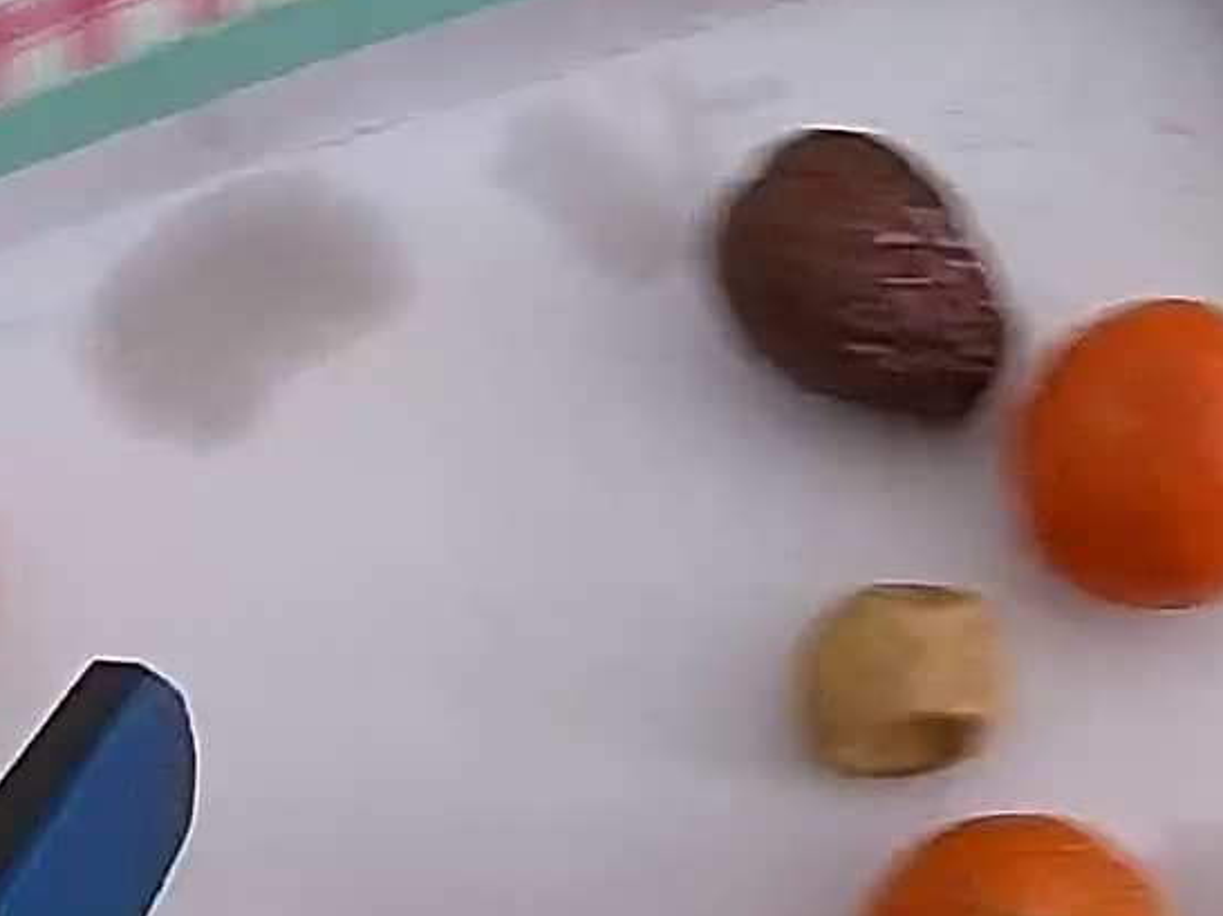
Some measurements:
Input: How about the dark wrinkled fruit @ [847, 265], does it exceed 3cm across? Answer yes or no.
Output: Yes
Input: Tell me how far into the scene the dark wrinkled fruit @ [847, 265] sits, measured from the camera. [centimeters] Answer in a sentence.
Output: By my estimate, the dark wrinkled fruit @ [847, 265] is 17.9cm from the camera.
